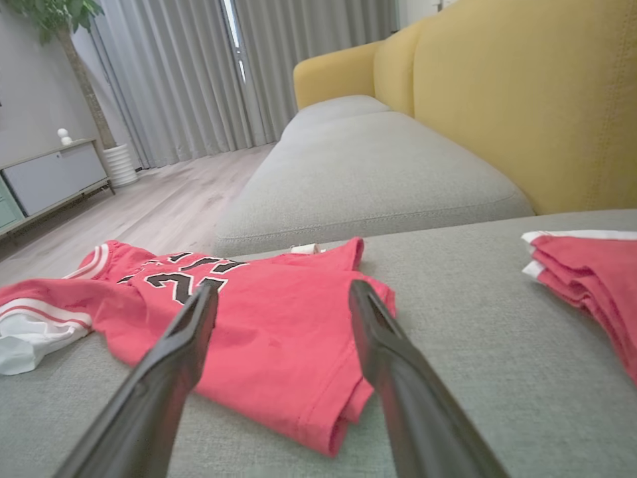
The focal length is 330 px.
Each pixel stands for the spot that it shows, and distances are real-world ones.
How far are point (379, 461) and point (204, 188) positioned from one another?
2410 millimetres

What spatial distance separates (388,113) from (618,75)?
100.0 cm

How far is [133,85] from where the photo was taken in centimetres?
334.7

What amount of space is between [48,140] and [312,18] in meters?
2.53

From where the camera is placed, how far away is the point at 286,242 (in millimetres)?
563

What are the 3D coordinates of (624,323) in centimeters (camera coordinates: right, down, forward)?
(16.0, 4.4, 18.1)

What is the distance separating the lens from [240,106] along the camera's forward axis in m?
3.44

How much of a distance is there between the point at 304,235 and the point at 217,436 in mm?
407

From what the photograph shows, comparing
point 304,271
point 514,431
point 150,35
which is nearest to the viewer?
point 514,431

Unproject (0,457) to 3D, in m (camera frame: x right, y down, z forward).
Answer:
(-0.210, 0.144, 0.174)

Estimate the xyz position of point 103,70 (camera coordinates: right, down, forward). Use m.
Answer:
(-2.248, -1.773, 3.280)

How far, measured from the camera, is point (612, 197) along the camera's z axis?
0.49 m

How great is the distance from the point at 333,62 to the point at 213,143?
167.1 centimetres

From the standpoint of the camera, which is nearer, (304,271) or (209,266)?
(304,271)

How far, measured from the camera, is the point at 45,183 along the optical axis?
2.06 meters

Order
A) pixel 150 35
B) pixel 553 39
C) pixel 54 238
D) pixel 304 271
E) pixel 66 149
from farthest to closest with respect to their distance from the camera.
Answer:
1. pixel 150 35
2. pixel 66 149
3. pixel 54 238
4. pixel 553 39
5. pixel 304 271

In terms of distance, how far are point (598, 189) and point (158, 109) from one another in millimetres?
3870

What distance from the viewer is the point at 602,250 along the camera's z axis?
0.23m

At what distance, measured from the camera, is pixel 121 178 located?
297.0 cm

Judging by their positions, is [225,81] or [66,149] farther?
[225,81]

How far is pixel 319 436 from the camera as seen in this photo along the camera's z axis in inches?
6.07

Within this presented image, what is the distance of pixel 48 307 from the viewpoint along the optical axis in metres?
0.29

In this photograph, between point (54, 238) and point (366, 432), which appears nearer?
point (366, 432)
